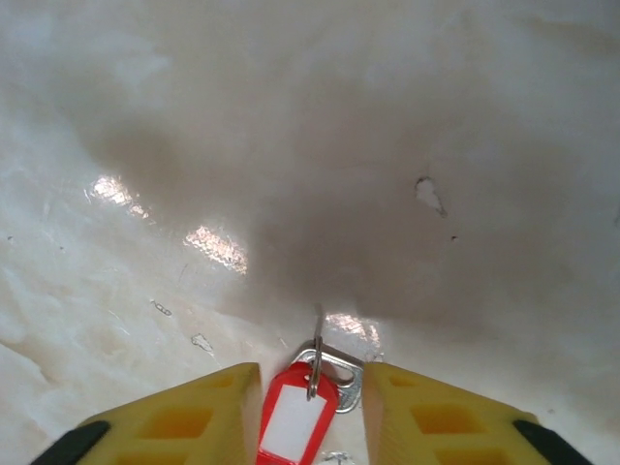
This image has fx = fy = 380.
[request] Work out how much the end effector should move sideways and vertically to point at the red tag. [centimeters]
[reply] Left by 0.5 cm, then down by 3.7 cm
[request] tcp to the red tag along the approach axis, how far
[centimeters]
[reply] 1.7 cm
